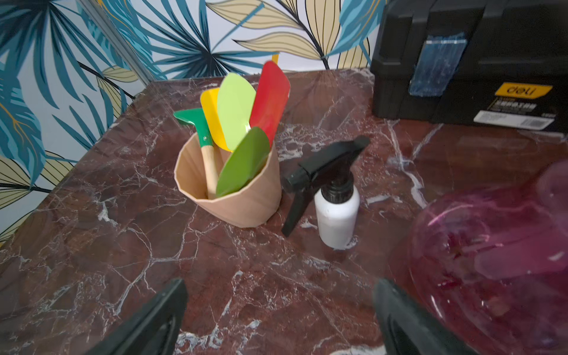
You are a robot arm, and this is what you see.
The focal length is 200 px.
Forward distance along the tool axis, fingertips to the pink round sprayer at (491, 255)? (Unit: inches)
2.1 inches
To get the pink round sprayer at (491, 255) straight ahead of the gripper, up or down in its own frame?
Down
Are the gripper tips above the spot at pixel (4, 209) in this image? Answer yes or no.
No
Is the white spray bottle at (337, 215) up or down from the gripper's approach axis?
Down
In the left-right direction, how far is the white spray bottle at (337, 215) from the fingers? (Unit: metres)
Right: 0.058 metres
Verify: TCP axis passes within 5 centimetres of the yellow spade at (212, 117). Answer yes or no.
No
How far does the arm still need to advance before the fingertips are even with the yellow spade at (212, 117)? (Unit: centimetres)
23.5 centimetres
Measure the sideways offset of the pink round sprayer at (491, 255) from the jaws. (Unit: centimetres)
Right: 16.7 centimetres
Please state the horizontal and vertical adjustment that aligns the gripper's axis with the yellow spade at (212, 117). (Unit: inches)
Left: 4.0 inches and up: 1.1 inches
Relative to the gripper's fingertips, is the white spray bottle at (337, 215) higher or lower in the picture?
Higher
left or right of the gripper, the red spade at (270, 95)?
Left
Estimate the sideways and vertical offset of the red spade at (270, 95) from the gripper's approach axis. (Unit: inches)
Left: 0.5 inches and up: 2.4 inches
